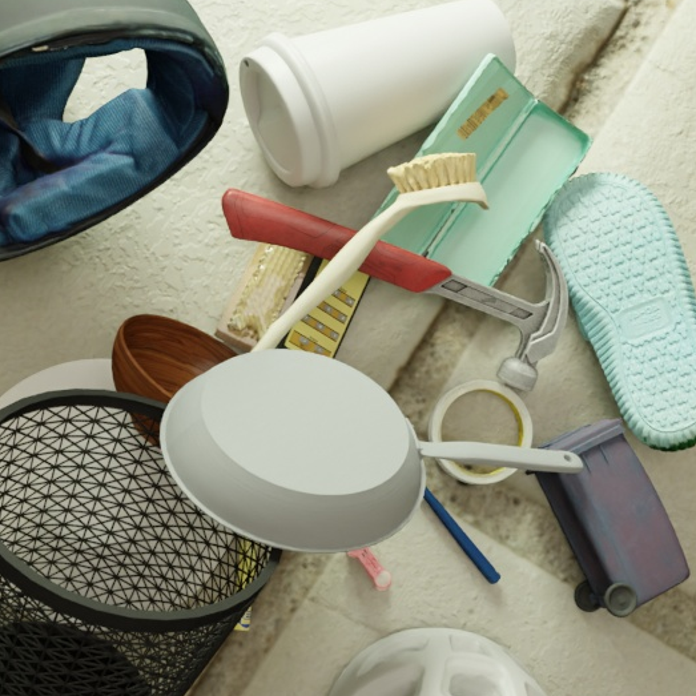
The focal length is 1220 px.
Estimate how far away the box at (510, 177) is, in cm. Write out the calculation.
Edges: (512, 73), (392, 244)
Physical span across the line of sight ≈ 18.5 cm
Apparent span = √((512 − 392)² + (244 − 73)²) = 209 px
Distance from the camera = focal length × physical span / apparent span = 1220 × 18.5 / 209 = 108.0 cm
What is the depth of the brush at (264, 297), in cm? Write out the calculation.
Edges: (288, 248), (237, 350)
Physical span across the line of sight ≈ 9.9 cm
Apparent span = √((288 − 237)² + (350 − 248)²) = 114 px
Distance from the camera = focal length × physical span / apparent span = 1220 × 9.9 / 114 = 105.9 cm
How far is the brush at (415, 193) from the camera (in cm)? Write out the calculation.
Edges: (250, 352), (484, 193)
Physical span across the line of sight ≈ 23.1 cm
Apparent span = √((484 − 250)² + (352 − 193)²) = 283 px
Distance from the camera = focal length × physical span / apparent span = 1220 × 23.1 / 283 = 99.6 cm
